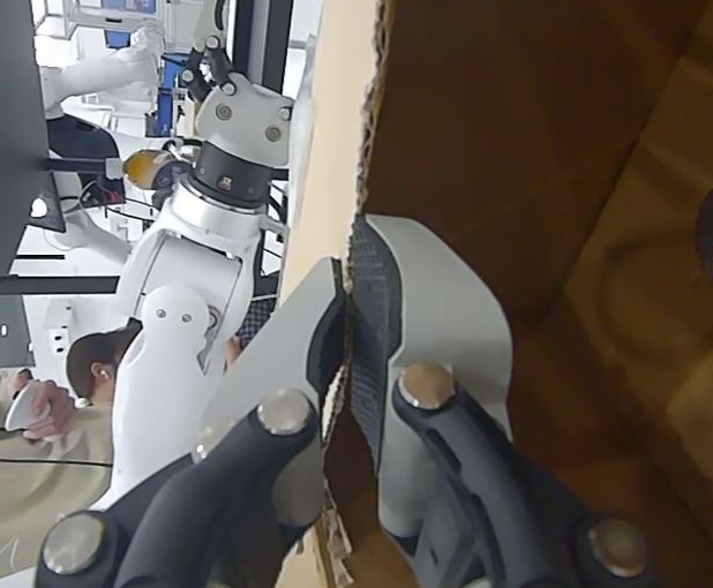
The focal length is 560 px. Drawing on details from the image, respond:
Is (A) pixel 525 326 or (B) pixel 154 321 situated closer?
(A) pixel 525 326

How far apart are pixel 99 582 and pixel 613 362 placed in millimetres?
240

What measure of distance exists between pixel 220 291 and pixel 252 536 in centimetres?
38.7

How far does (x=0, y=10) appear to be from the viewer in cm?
64.0

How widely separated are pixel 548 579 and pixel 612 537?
12 mm

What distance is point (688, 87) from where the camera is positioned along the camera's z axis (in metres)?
0.21

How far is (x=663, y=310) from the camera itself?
235 millimetres

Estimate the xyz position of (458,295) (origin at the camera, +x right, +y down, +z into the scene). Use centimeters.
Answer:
(1.7, 0.1, 9.2)

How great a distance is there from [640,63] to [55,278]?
0.72m

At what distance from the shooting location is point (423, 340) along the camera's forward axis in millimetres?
88

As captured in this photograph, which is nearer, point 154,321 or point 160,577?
point 160,577

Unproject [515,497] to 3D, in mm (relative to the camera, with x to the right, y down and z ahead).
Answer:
(20, 26, 72)

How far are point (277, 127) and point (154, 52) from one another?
1.31 meters

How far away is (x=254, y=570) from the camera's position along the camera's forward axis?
8.1cm

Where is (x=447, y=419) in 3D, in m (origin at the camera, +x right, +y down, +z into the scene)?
(0.012, 0.018, 0.080)

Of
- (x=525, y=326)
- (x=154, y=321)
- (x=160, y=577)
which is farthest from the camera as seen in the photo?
(x=154, y=321)

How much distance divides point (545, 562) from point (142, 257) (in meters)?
0.43

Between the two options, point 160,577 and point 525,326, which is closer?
point 160,577

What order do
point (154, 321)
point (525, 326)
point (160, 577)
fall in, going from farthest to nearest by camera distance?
1. point (154, 321)
2. point (525, 326)
3. point (160, 577)

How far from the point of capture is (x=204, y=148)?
415 mm

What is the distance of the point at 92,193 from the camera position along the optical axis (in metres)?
1.45

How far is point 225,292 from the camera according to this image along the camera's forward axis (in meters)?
0.45

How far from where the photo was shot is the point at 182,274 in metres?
0.45
